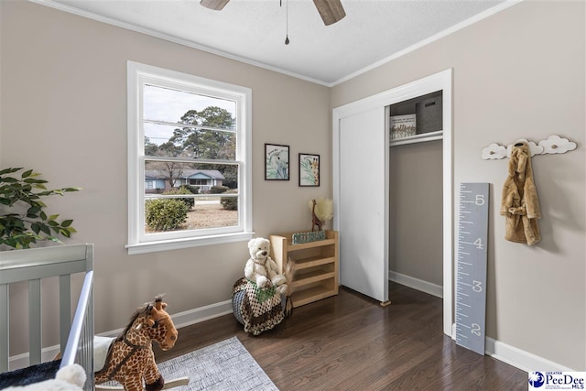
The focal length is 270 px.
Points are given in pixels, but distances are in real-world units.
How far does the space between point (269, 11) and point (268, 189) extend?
159cm

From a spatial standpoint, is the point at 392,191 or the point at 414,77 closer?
the point at 414,77

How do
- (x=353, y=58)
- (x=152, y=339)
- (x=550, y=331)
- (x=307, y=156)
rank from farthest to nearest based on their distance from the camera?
1. (x=307, y=156)
2. (x=353, y=58)
3. (x=550, y=331)
4. (x=152, y=339)

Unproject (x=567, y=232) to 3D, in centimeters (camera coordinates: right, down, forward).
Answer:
(171, 23, 171)

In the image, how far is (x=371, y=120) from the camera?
2.94 meters

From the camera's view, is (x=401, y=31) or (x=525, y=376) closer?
(x=525, y=376)

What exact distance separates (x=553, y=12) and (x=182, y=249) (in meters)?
3.20

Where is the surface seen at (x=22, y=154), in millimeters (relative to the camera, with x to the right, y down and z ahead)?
(-1832, -279, 1852)

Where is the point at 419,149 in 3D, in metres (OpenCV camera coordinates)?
(1.51, -0.55, 3.27)

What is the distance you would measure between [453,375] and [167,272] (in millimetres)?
2291

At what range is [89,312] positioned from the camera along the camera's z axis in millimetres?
1233

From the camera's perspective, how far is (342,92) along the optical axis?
328cm

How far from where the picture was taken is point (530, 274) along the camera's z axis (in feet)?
6.09

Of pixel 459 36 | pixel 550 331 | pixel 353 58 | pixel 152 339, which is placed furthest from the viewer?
pixel 353 58

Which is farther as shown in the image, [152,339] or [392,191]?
[392,191]

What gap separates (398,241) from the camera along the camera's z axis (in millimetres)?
3555

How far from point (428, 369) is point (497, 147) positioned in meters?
1.63

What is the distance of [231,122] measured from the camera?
277 centimetres

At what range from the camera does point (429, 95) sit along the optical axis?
9.82 ft

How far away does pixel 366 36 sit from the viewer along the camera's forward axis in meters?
2.33

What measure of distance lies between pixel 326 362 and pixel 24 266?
1.82 m

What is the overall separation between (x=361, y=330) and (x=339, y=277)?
3.43 feet

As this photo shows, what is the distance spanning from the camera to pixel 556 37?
5.69 ft
